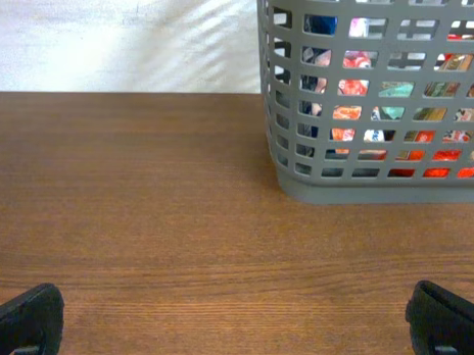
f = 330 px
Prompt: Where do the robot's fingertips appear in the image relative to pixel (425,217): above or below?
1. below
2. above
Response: 1

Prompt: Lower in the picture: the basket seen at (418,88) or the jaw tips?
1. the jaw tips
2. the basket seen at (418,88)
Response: 1

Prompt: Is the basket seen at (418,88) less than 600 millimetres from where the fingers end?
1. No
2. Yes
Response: 2

